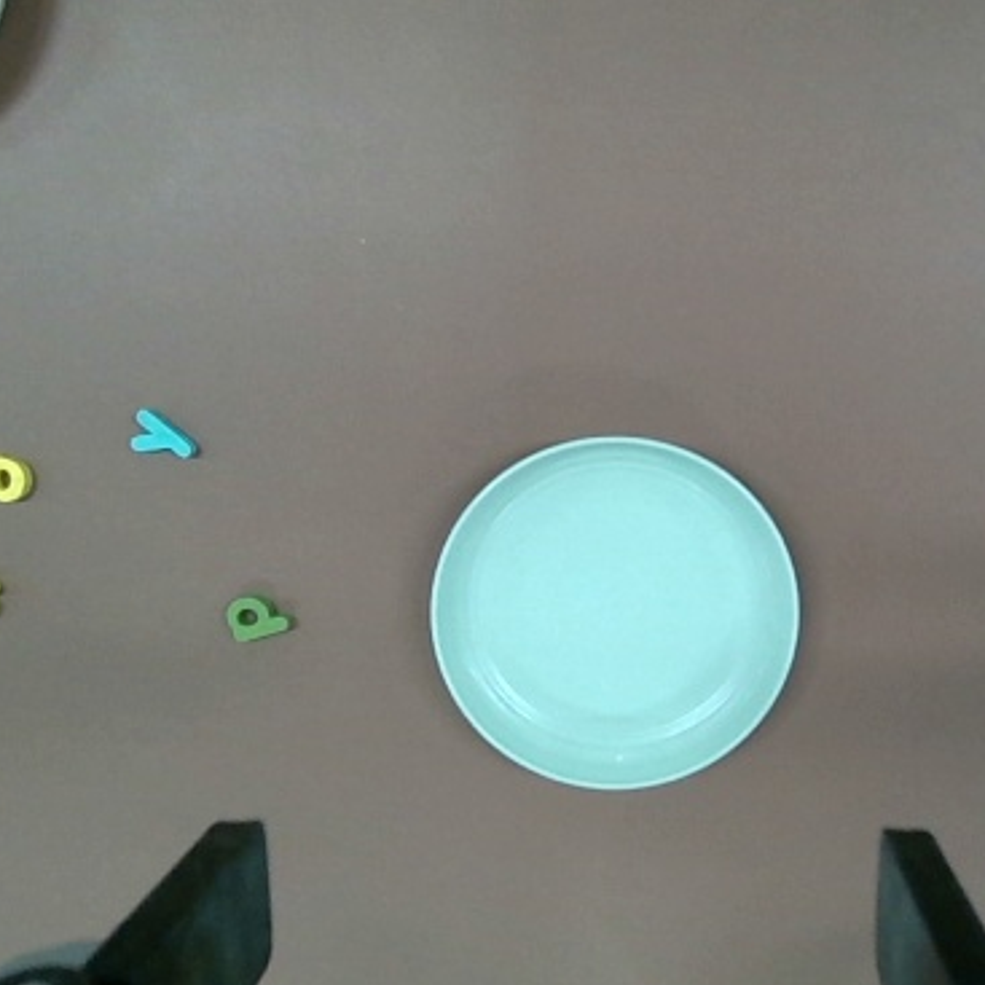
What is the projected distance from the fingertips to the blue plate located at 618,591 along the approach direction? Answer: 41.3 cm
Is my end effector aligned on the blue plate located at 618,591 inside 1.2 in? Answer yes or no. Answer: No
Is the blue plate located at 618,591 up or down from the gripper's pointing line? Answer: Down
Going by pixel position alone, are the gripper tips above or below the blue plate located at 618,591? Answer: Below
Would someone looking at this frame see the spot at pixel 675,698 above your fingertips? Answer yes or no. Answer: Yes
